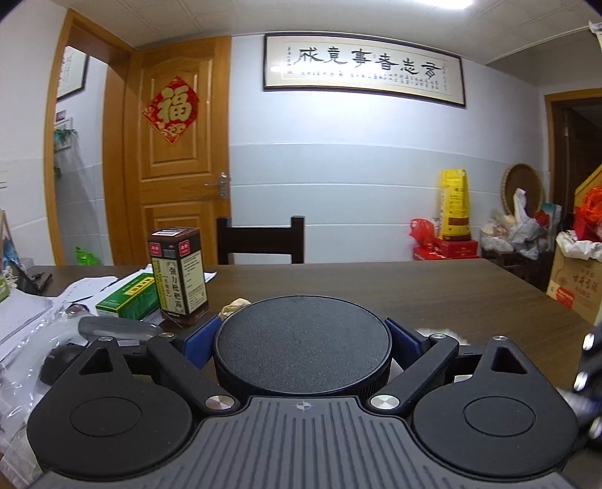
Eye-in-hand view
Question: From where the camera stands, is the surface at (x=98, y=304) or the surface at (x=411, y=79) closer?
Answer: surface at (x=98, y=304)

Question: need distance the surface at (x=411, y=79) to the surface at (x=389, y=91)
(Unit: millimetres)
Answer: 237

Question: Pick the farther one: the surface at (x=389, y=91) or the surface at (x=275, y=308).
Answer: surface at (x=389, y=91)

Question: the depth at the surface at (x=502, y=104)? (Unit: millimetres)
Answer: 1794

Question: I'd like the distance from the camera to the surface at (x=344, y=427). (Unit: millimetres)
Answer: 55

